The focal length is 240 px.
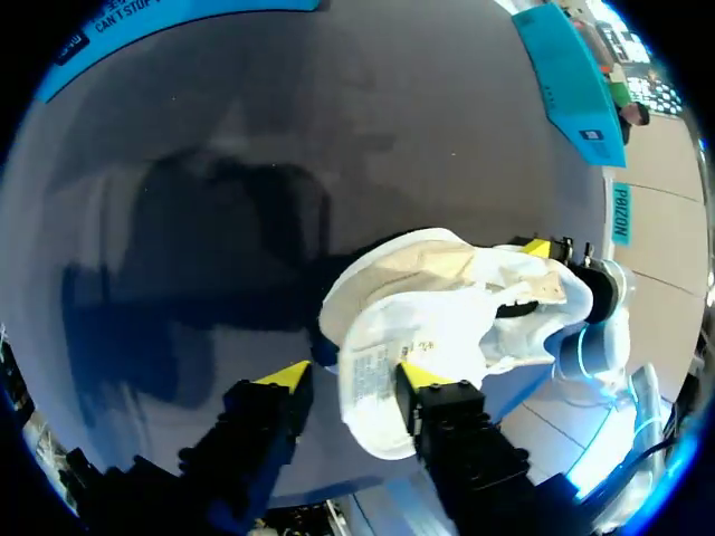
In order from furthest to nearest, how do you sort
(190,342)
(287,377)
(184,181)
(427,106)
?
(427,106)
(190,342)
(184,181)
(287,377)

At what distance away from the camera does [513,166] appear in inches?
8.89

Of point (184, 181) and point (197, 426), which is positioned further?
point (197, 426)

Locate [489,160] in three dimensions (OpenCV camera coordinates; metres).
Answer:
(0.148, -0.125, 0.209)

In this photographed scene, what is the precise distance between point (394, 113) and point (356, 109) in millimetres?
34

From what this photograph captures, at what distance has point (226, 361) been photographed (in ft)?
0.526

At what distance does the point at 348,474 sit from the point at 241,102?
435mm

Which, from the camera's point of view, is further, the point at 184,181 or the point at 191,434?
the point at 191,434

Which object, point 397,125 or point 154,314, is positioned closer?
point 154,314

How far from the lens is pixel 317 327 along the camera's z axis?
0.182 m

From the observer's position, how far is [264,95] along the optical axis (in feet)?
0.412

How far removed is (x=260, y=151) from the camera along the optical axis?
13.7cm

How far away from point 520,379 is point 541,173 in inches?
15.55

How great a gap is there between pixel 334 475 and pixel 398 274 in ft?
0.989

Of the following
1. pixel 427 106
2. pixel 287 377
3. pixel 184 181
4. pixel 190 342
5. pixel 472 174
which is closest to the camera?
pixel 287 377

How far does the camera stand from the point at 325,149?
15.2 cm

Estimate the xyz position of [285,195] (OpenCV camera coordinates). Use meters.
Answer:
(-0.048, -0.053, 0.151)

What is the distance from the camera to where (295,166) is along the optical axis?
0.149 metres

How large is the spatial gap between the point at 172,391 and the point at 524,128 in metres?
0.518

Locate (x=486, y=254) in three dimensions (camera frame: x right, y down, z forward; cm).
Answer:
(10.2, -1.5, 16.4)

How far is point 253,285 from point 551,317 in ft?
0.980

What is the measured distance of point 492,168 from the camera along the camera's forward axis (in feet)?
0.696

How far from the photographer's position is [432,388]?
0.085 metres
